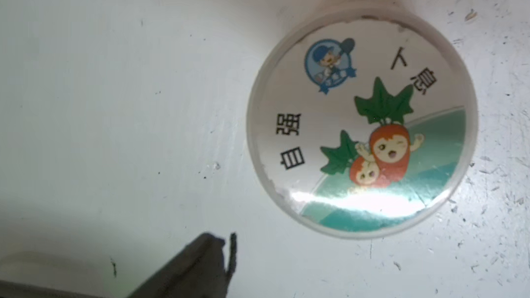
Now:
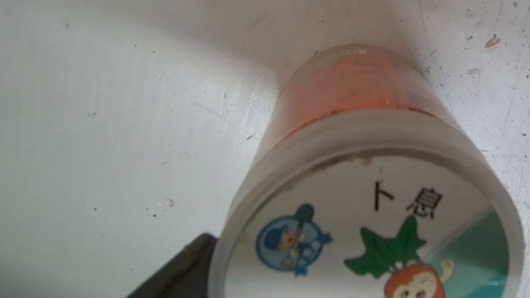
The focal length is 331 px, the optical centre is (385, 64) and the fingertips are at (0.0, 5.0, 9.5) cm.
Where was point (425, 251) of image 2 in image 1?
[409, 118]
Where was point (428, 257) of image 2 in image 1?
[409, 124]
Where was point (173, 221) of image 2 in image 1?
[219, 181]
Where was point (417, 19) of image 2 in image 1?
[406, 1]
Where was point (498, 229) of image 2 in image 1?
[462, 126]
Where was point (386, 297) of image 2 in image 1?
[368, 143]
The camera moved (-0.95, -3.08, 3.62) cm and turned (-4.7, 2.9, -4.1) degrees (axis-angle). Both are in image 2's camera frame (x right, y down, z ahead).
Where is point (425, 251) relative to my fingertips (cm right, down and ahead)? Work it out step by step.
Match in image 1: (409, 118)
Lens distortion: small
Corrected for the turn = (409, 118) rotated by (4.7, -2.9, 4.1) degrees = (389, 91)
Parallax in y = 91 - 251 = -160 px
Pixels from centre = 91 - 64 = 27 px
Depth = (focal length * move down - pixels from centre * move ahead) / parallax = (331 * (-3.08) - 27 * 3.62) / (-160) = (-1019.48 - 97.74) / (-160) = -1117.22 / (-160) = 7.0 cm
Right of the camera: about 0.8 cm
Down from the camera: about 3.7 cm
From the fingertips = (right, down, depth) - fingertips = (0.8, 3.7, 7.0) - (0.0, 5.0, 9.5) = (0.8, -1.3, -2.5) cm
Between the fingers? no
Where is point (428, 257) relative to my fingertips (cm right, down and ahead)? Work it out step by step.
Match in image 1: (409, 124)
Lens distortion: small
Corrected for the turn = (409, 124) rotated by (4.7, -2.9, 4.1) degrees = (389, 97)
Parallax in y = 97 - 257 = -160 px
Pixels from centre = 97 - 64 = 33 px
Depth = (focal length * move down - pixels from centre * move ahead) / parallax = (331 * (-3.08) - 33 * 3.62) / (-160) = (-1019.48 - 119.46) / (-160) = -1138.94 / (-160) = 7.1 cm
Right of the camera: about 0.9 cm
Down from the camera: about 3.9 cm
From the fingertips = (right, down, depth) - fingertips = (0.9, 3.9, 7.1) - (0.0, 5.0, 9.5) = (0.9, -1.1, -2.4) cm
Between the fingers? no
